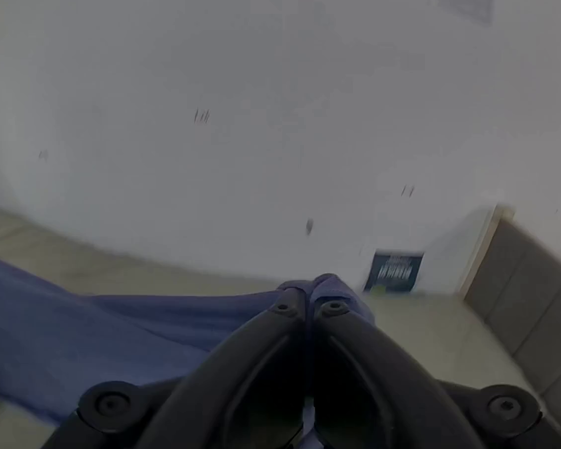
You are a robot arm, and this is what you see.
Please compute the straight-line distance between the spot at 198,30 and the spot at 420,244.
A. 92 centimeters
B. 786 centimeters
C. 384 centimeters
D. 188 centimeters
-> A. 92 centimeters
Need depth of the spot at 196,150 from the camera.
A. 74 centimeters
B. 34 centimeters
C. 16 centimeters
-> A. 74 centimeters
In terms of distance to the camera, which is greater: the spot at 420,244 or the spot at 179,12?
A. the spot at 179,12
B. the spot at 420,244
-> B. the spot at 420,244
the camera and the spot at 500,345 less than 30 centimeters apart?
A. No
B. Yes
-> A. No
